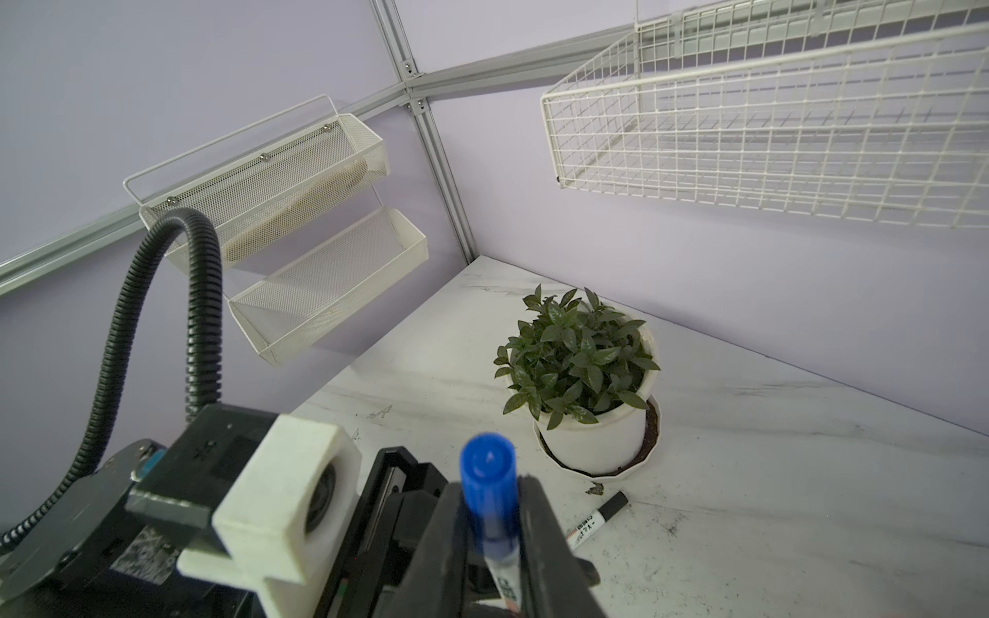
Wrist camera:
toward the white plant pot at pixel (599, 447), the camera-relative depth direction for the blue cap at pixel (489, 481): farther
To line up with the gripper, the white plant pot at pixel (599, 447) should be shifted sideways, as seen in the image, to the left.
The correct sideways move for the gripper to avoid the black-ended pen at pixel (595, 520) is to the left.
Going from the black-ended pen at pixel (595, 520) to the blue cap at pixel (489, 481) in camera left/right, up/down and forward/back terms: 11.8 cm to the left, 19.2 cm up and 30.9 cm back.
